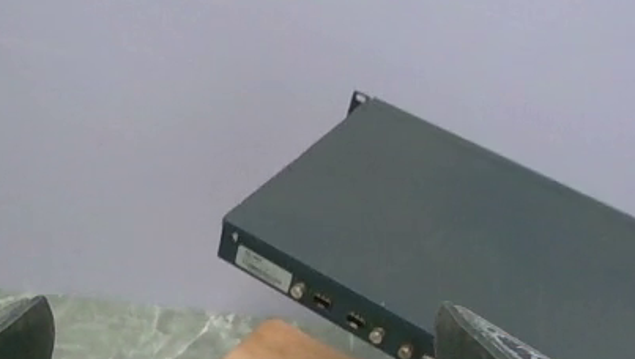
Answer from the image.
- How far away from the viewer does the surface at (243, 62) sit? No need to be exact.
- ~768mm
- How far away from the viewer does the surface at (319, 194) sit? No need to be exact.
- ~582mm
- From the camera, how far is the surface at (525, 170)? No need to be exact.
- ~693mm
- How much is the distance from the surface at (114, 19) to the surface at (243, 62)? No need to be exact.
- ~146mm
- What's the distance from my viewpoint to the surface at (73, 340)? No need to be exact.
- ~761mm
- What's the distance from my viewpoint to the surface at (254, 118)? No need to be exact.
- ~801mm
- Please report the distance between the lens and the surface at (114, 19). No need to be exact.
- ~711mm
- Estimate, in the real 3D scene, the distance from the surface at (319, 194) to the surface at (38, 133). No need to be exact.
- ~355mm
